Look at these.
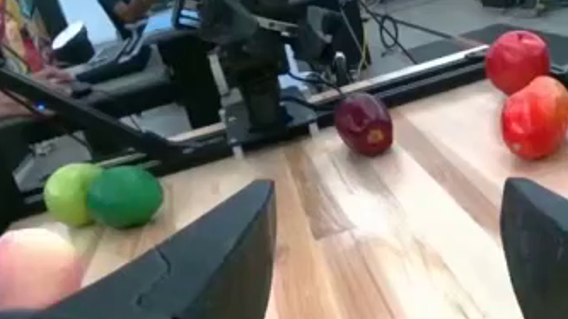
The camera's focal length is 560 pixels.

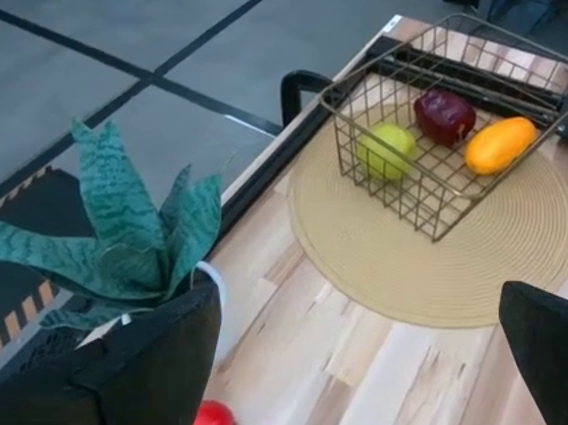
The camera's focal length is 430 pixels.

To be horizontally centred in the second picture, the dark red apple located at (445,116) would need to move left.
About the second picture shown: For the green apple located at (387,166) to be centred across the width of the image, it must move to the left.
